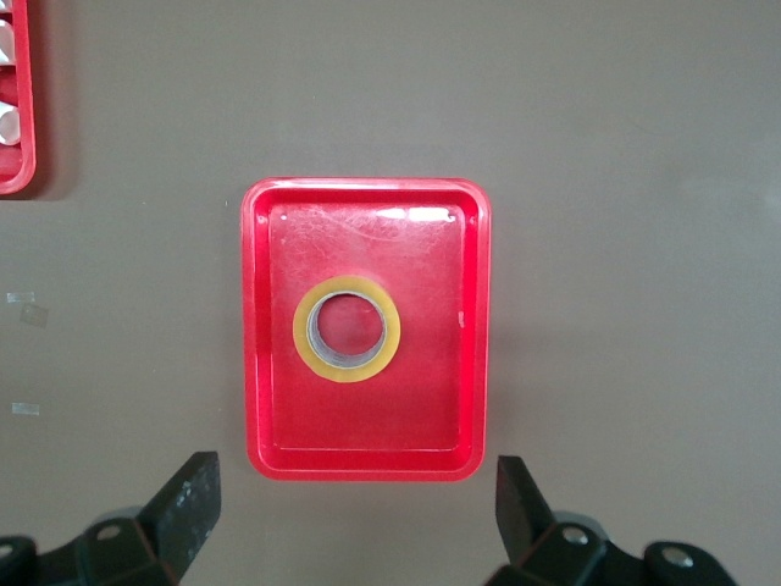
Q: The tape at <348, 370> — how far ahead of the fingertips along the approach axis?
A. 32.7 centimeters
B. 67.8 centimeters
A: A. 32.7 centimeters
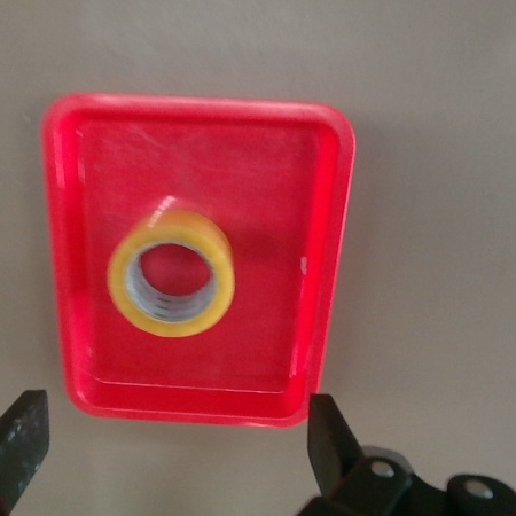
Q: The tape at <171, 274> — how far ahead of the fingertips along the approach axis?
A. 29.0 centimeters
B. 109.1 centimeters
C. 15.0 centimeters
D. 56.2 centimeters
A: A. 29.0 centimeters
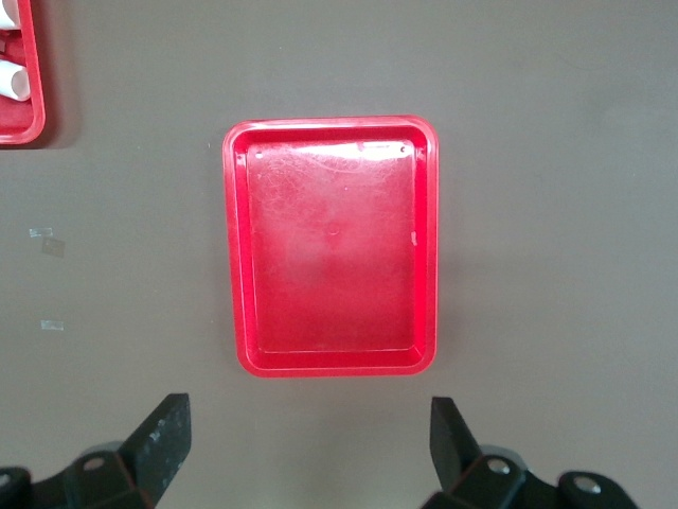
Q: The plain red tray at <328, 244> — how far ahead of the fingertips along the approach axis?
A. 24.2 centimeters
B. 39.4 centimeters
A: B. 39.4 centimeters
